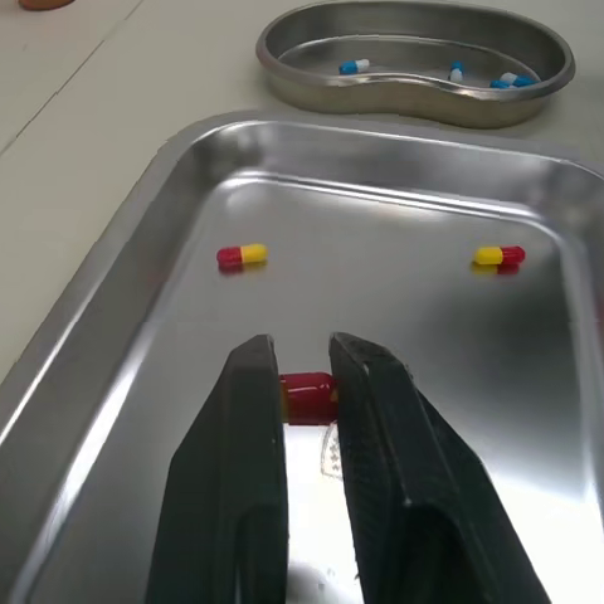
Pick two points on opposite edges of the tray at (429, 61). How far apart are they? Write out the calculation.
Actual size ~ 17.1 cm
Endpoints: (257, 44), (572, 76)
Apparent size = sqrt((572 - 257)**2 + (76 - 44)**2) = 317 px
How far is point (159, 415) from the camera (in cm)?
16.9
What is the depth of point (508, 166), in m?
0.22
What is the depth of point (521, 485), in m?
0.15
